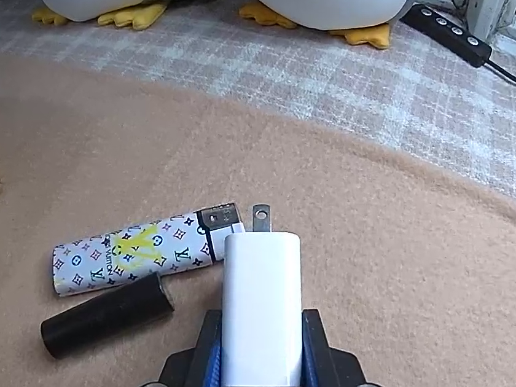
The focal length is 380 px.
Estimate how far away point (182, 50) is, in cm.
22.7
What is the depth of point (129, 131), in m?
0.189
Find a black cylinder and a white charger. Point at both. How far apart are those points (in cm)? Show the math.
Black cylinder: at (137, 302), depth ≈ 12.8 cm
White charger: at (260, 289), depth ≈ 10.7 cm
Gap across the image ≈ 4.5 cm
Depth gap = 12.8 - 10.7 = 2.1 cm
Straight-line distance = √(gap across the image² + depth gap²) = √(4.5² + 2.1²) = 5.0 cm
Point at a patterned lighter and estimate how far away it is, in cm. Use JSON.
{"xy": [185, 241], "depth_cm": 14.3}
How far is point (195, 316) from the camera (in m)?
0.139
